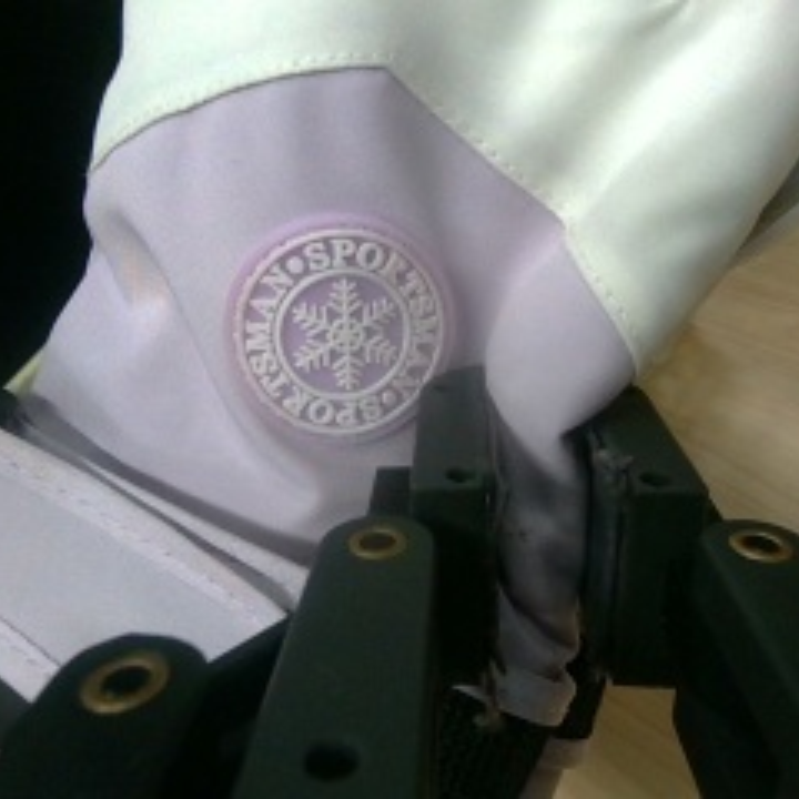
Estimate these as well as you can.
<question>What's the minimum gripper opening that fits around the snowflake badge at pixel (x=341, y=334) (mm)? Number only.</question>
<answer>27</answer>
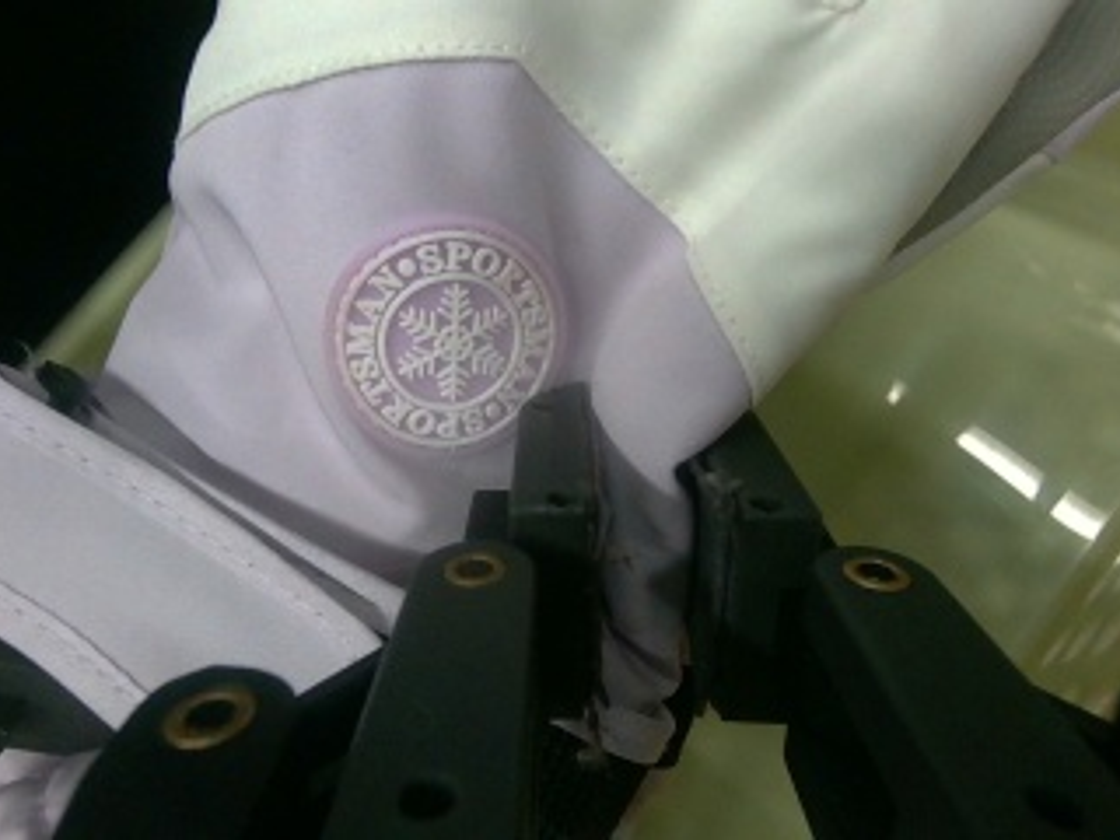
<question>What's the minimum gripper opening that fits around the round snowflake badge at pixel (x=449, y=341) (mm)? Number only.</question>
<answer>27</answer>
